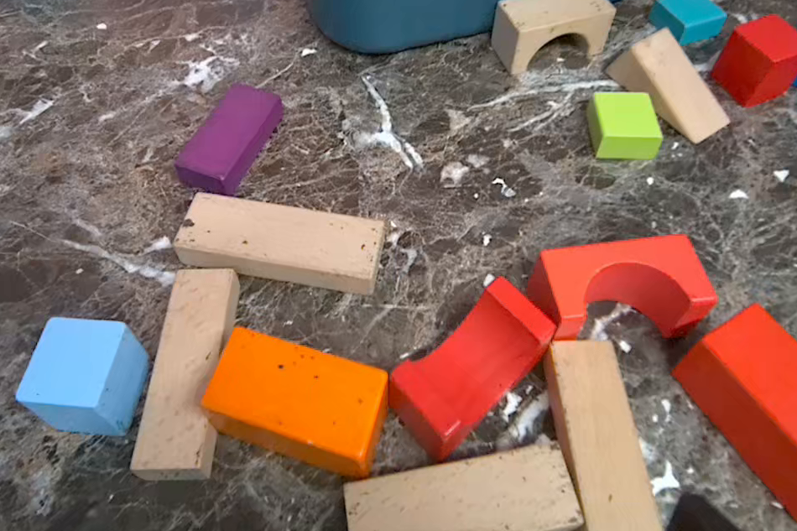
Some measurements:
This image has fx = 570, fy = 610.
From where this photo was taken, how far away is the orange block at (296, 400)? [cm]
19.0 centimeters.

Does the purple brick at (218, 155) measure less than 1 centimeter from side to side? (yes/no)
No.

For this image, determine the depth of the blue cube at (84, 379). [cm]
19.4 centimeters.

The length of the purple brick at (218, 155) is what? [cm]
6.1 centimeters.

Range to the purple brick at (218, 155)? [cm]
27.5 centimeters.

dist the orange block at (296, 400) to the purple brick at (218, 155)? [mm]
130 millimeters.

